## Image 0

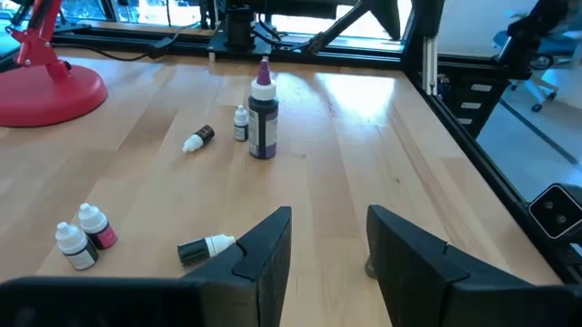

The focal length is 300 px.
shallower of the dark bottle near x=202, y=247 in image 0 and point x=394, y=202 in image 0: The dark bottle near x=202, y=247 in image 0.
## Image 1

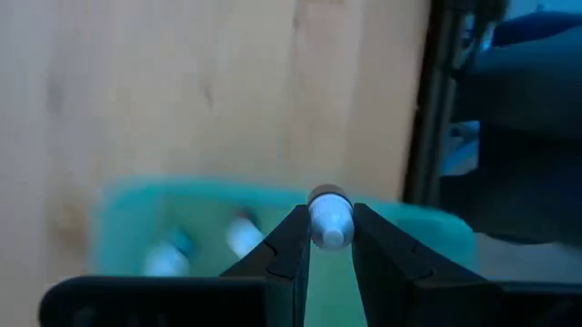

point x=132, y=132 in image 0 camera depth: 39.2 centimeters.
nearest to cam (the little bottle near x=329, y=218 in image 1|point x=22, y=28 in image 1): The little bottle near x=329, y=218 in image 1.
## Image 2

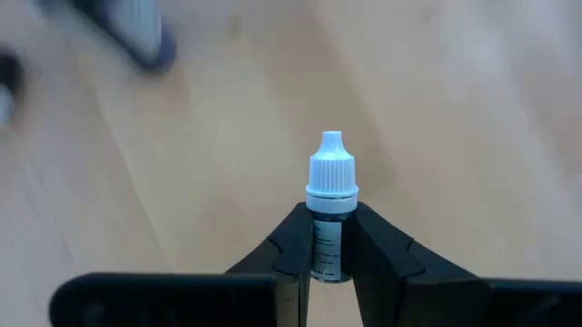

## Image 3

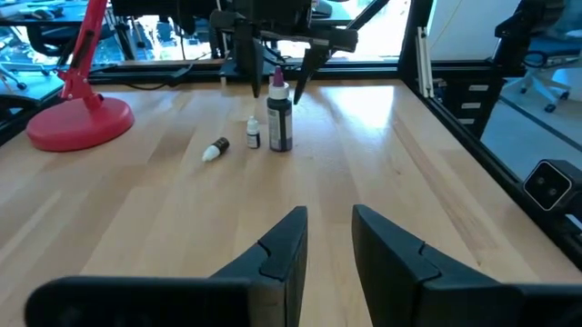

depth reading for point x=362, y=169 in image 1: 21.0 centimeters.
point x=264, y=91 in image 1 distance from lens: 19.2 centimeters.
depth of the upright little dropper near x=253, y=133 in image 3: 42.6 centimeters.
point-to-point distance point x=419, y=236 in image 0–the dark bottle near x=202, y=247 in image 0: 21.2 centimeters.
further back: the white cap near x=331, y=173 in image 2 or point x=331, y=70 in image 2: Point x=331, y=70 in image 2.
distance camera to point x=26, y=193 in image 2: 15.7 centimeters.
